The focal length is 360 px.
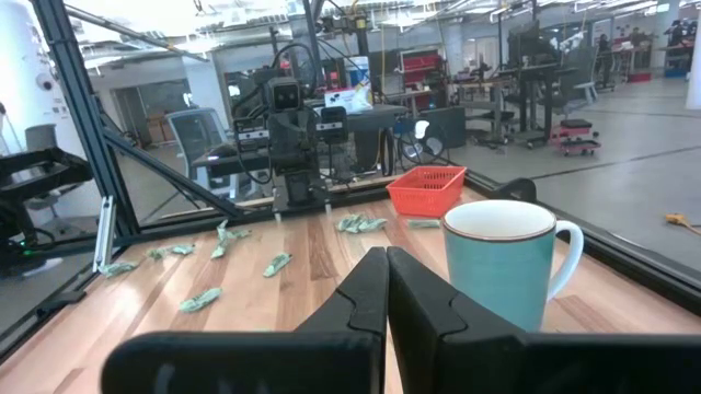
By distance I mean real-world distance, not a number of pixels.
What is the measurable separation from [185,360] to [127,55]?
4430 millimetres

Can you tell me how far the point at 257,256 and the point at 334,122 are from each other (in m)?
0.259

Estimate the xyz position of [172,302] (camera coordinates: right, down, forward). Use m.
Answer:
(-0.246, 0.141, 0.483)

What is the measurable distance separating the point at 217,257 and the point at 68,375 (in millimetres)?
260

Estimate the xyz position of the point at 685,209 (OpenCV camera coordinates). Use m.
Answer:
(2.213, 0.066, 2.354)

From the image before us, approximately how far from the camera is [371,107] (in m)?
1.359

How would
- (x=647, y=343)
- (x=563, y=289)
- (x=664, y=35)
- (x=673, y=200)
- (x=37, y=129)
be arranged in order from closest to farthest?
(x=647, y=343), (x=563, y=289), (x=673, y=200), (x=37, y=129), (x=664, y=35)

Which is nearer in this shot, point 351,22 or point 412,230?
point 412,230

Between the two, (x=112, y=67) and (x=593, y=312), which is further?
(x=112, y=67)

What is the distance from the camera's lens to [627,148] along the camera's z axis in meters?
3.162

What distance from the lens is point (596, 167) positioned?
3241 mm

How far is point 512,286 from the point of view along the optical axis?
0.950 ft

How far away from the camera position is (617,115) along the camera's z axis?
3572mm

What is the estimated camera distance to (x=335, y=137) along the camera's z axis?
0.611 meters

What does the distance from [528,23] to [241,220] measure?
400.4 cm

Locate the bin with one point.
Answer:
(428, 188)

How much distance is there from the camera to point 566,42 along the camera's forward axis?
3.561 meters

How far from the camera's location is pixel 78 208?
307.7 centimetres
